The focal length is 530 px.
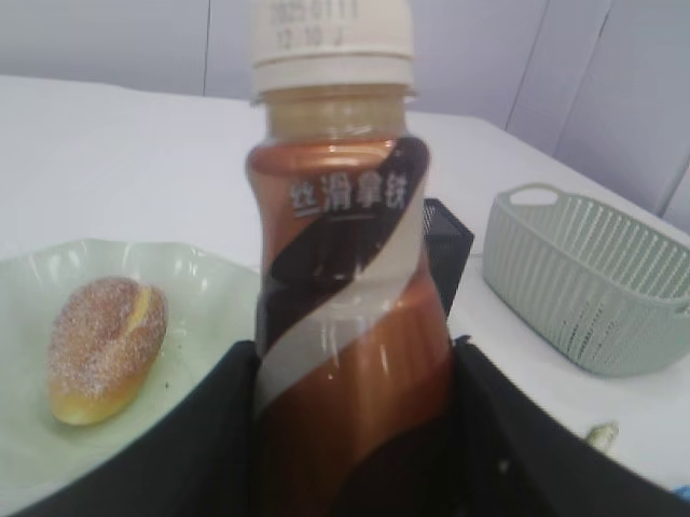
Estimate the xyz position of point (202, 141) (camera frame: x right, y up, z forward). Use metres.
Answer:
(-0.204, 0.143, 0.762)

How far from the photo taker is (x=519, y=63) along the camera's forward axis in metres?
1.095

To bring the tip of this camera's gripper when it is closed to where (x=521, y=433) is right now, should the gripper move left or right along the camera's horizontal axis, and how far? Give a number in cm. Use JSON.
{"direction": "right", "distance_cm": 2.5}

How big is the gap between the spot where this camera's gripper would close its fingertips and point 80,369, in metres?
0.232

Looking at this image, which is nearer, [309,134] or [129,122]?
[309,134]

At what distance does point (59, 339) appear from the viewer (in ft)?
0.993

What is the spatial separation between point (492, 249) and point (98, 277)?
1.142 ft

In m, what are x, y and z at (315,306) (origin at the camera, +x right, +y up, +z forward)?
(-0.005, -0.011, 0.093)

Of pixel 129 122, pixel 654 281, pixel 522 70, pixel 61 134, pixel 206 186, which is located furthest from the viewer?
pixel 522 70

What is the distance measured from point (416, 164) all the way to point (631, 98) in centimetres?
94.5

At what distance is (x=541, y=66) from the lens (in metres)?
1.060

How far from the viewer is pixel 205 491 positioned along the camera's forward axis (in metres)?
0.074

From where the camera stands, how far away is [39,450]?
11.61 inches

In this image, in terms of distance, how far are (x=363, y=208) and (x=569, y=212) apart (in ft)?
1.713

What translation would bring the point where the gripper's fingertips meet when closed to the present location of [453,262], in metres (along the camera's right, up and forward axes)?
(0.082, 0.015, 0.293)

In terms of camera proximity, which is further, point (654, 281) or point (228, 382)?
point (654, 281)

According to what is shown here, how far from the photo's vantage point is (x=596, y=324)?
422 mm

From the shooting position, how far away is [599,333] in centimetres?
42.4

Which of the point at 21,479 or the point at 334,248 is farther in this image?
the point at 21,479

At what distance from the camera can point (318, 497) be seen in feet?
0.304

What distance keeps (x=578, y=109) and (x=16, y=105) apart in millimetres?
924

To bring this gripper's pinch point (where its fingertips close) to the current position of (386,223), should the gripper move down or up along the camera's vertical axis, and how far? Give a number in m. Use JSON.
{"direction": "up", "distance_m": 0.035}

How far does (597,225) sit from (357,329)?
52.5 centimetres

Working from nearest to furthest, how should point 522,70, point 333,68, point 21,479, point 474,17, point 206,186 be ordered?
point 333,68
point 21,479
point 206,186
point 474,17
point 522,70

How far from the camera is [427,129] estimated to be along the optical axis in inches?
40.49

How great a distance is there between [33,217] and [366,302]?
50.8cm

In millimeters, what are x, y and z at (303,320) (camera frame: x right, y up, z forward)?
(-7, -14, 94)
